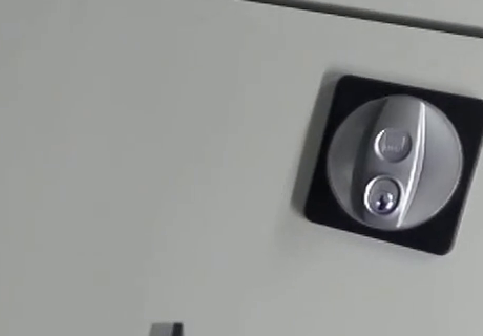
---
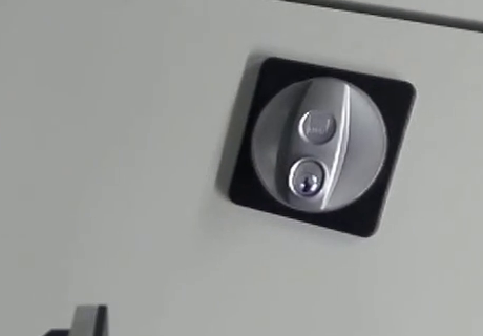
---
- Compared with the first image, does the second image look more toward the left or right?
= right
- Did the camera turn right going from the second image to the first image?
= no
